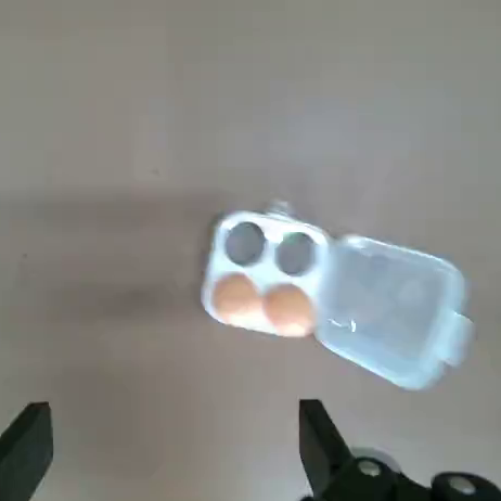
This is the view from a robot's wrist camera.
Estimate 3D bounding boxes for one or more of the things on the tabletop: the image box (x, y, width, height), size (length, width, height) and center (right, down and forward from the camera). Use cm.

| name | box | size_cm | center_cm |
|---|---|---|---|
| clear plastic egg carton | [202, 204, 128, 132] | [10.9, 10.2, 2.8] | [1.3, 1.4, 38.7] |

